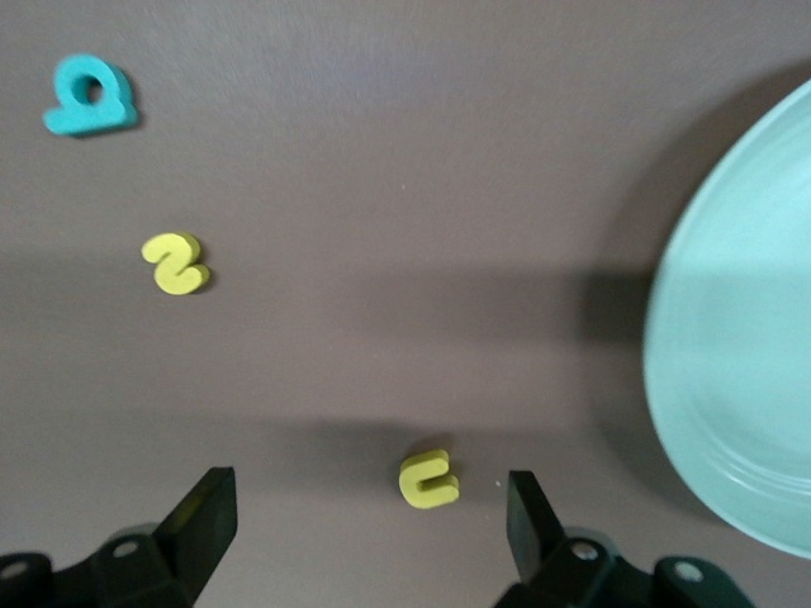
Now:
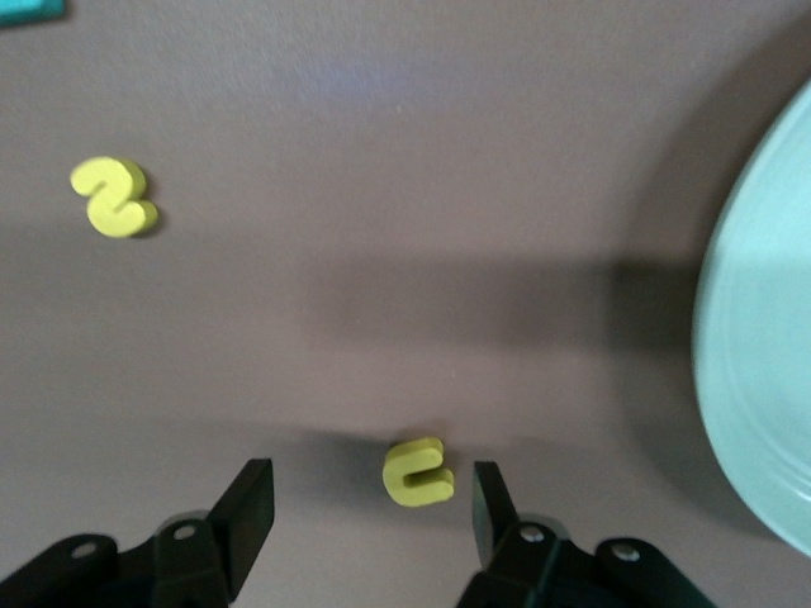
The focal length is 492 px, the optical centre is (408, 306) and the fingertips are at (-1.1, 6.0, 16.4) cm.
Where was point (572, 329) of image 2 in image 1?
[550, 332]
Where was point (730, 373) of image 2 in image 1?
[675, 371]
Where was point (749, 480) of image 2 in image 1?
[690, 466]
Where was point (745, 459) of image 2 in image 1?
[687, 447]
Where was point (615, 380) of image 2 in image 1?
[583, 379]
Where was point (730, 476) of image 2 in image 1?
[675, 463]
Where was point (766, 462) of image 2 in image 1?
[706, 450]
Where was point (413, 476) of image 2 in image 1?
[424, 482]
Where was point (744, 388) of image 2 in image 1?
[686, 384]
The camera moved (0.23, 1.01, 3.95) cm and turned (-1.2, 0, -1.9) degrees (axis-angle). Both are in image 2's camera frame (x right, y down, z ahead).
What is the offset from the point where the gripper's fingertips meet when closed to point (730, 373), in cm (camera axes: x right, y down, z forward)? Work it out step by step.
Same point in image 1: (675, 371)
Lens distortion: small
Corrected for the turn = (675, 371) rotated by (1.2, 0, 1.9) degrees = (672, 369)
Shift in x = 672 - 730 = -58 px
Pixels from centre = 672 - 408 = 264 px
Depth = (focal length × move right - pixels from centre × move ahead) / shift = (492 × 0.23 - 264 × 3.95) / (-58) = (113.16 - 1042.8) / (-58) = -929.64 / (-58) = 16.0 cm
Right of the camera = (x - centre x) × depth / focal length = (730 - 408) × 16.0 / 492 = 10.5 cm
Down from the camera = (y - centre y) × depth / focal length = (373 - 306) × 16.0 / 492 = 2.2 cm
Offset = (right, down, depth) - fingertips = (10.5, 2.2, 16.0) - (-1.1, 6.0, 16.4) = (11.6, -3.8, -0.4) cm
Between the fingers? no
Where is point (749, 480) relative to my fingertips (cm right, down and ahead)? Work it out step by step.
Same point in image 1: (690, 466)
Lens distortion: small
Corrected for the turn = (690, 466) rotated by (1.2, 0, 1.9) degrees = (683, 464)
Shift in x = 683 - 749 = -66 px
Pixels from centre = 683 - 408 = 275 px
Depth = (focal length × move right - pixels from centre × move ahead) / shift = (492 × 0.23 - 275 × 3.95) / (-66) = (113.16 - 1086.25) / (-66) = -973.09 / (-66) = 14.7 cm
Right of the camera ≈ 10.3 cm
Down from the camera ≈ 5.3 cm
Offset = (right, down, depth) - fingertips = (10.3, 5.3, 14.7) - (-1.1, 6.0, 16.4) = (11.4, -0.7, -1.7) cm
Between the fingers? no
